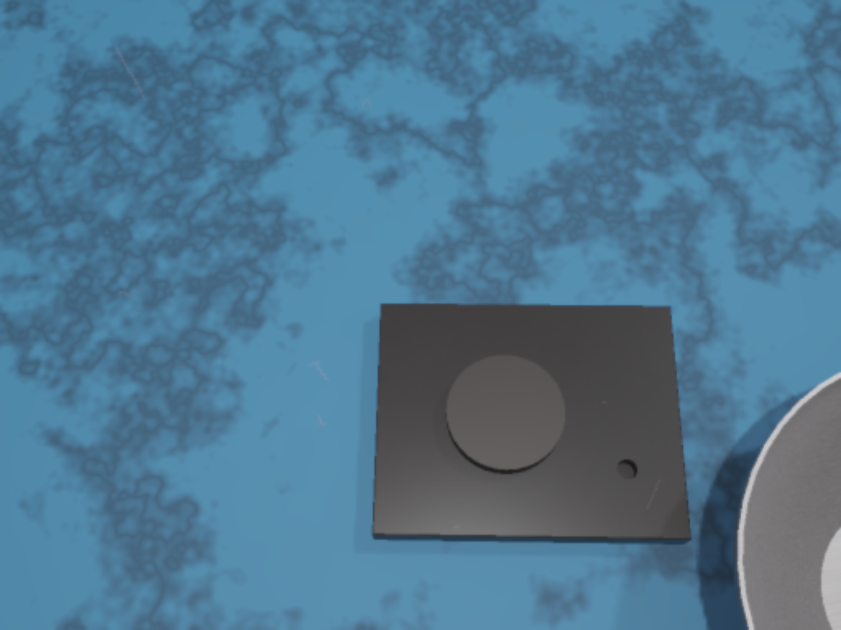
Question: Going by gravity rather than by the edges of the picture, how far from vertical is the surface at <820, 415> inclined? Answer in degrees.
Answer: 34

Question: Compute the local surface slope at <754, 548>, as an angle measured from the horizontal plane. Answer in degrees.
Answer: 47

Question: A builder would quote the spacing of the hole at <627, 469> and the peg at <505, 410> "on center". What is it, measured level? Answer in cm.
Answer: 4

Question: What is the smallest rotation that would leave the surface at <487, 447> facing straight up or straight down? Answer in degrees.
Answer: 0

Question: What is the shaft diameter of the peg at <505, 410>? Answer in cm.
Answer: 4

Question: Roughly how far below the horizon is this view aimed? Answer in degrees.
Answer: 68

